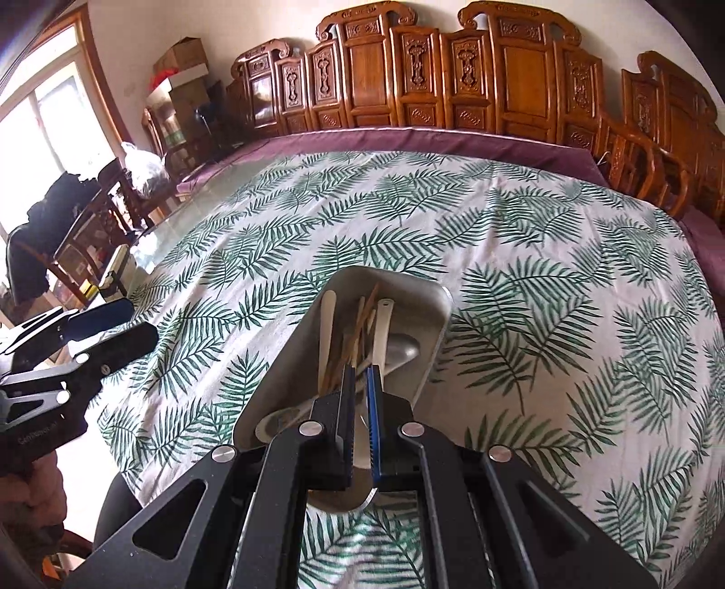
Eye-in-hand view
Query: Along the viewing direction, how far away is the spot at pixel [499, 228] in mm?
Result: Approximately 357 millimeters.
Query: How far does the camera sit from the spot at pixel [214, 157] in mm?
Result: The depth is 1372 millimeters.
Query: Can you tell how far the spot at pixel [339, 325] is from the camera in mm?
Result: Roughly 288 millimeters.
Query: With the spot at pixel [433, 258] as zero, what's the depth of the spot at pixel [439, 102] in mm?
Result: 582 millimeters.
Query: Depth check: is the spot at pixel [172, 233] in front of the spot at pixel [130, 296] from the camera's point of view? Write 1 for yes and 0 for no.
Result: 0
Query: What is the Euclidean distance between the spot at pixel [433, 258] and the spot at pixel [172, 233] in mm?
Result: It's about 645 millimeters.
Query: Now find how far the spot at pixel [439, 102] is from the spot at pixel [130, 296]. Give it in mm.
Result: Close to 1277 millimeters.
